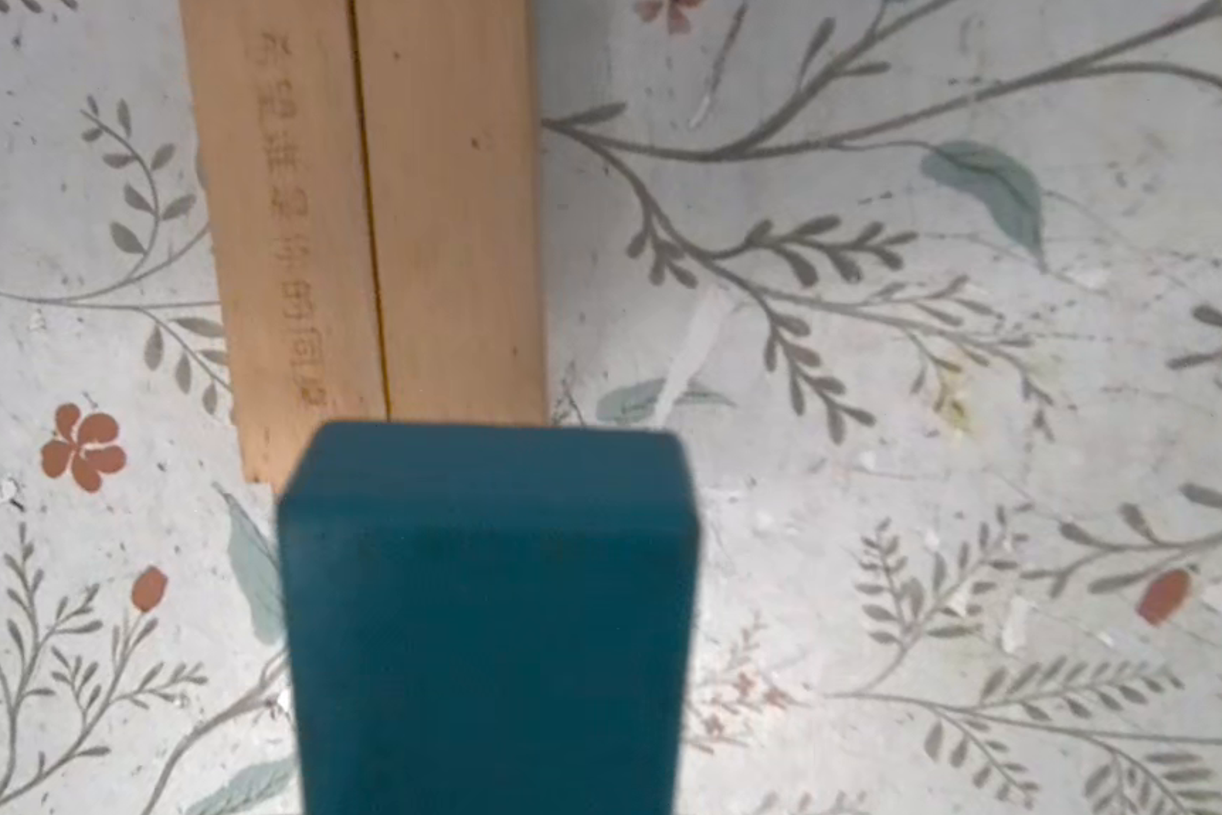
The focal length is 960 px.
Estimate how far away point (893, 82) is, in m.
0.159
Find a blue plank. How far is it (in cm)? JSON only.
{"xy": [488, 669], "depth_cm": 6.9}
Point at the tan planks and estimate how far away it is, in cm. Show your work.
Location: (391, 184)
Edges: (208, 218), (539, 196)
Size in pixels = sqrt((539 - 208)^2 + (218 - 196)^2) = 332 px
Real size: about 5.0 cm
Distance from the camera = focal length * real size / size in pixels = 960 * 5.0 / 332 = 14.5 cm
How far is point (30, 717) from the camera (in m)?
0.202
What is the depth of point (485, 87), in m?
0.136
